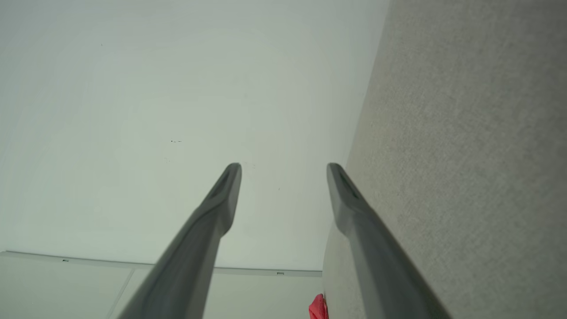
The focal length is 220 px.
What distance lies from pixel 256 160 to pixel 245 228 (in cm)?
38.6

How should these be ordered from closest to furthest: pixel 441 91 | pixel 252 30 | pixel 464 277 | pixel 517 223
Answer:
pixel 517 223, pixel 464 277, pixel 441 91, pixel 252 30

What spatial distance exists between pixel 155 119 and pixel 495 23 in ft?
2.486

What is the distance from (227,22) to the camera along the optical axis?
0.514 meters

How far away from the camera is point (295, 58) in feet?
1.822

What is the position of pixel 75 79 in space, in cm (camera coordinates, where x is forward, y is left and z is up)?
(60.3, 60.0, 22.7)

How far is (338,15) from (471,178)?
0.488m

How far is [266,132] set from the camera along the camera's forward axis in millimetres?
681

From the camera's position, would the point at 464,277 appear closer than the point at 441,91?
Yes

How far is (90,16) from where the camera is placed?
0.514 meters

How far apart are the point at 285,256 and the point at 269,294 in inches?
8.56

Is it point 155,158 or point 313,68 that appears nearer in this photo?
point 313,68

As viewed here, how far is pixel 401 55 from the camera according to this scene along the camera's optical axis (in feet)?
0.840

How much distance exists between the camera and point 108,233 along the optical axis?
3.308 feet

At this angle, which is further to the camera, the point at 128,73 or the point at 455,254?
the point at 128,73

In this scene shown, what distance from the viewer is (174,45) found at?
21.57 inches

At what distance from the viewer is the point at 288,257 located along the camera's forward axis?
1.088 metres

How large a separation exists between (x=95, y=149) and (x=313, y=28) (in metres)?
0.811

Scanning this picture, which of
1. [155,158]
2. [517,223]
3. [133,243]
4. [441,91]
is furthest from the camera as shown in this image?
[133,243]

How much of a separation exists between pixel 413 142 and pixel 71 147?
1.016 metres

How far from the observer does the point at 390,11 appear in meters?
0.296

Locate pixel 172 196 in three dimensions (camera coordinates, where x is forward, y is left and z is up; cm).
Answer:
(86.0, 43.8, -15.8)

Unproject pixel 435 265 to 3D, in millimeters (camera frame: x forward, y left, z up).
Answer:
(186, -136, -96)
